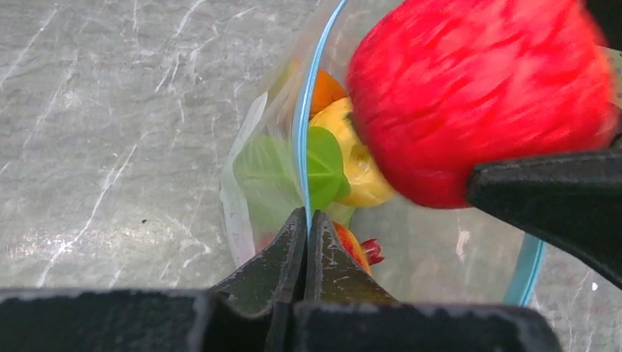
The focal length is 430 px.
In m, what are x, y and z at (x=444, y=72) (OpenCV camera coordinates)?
(0.030, -0.024, 0.094)

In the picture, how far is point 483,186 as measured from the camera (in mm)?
92

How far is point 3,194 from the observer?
31.5cm

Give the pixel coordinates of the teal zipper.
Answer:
(317,59)

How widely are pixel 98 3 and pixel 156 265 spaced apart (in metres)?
0.227

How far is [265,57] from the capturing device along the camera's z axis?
1.311ft

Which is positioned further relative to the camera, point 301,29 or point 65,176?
point 301,29

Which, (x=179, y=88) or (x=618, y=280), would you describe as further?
(x=179, y=88)

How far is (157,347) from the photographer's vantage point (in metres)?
0.032

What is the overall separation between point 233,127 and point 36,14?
18.0 cm

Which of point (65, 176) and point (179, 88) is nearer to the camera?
point (65, 176)

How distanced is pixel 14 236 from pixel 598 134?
0.357 m

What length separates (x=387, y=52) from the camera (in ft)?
0.343

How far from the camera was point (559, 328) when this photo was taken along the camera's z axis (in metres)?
0.430

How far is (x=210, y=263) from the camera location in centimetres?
34.6

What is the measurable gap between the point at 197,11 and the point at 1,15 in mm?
150

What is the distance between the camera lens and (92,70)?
0.352m

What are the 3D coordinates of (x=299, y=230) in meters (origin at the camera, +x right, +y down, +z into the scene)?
(-0.003, 0.015, 0.119)
